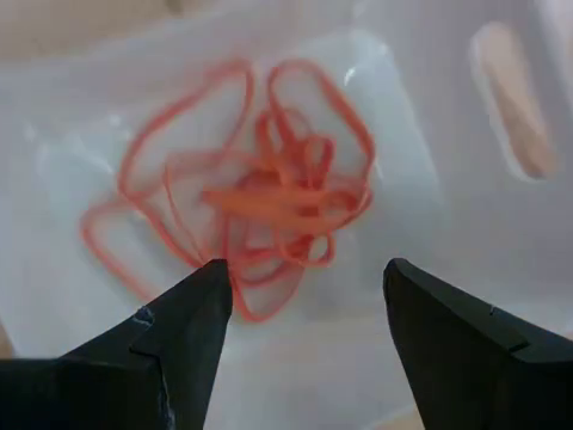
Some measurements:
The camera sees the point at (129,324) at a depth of 67 mm.
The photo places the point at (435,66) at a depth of 199 mm.
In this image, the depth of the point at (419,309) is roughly 87 mm.
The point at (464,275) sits 206 mm from the camera.
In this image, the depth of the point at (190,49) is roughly 178 mm.
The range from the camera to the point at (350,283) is 196 mm.
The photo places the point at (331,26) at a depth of 186 mm.
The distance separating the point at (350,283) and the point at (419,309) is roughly 111 mm.
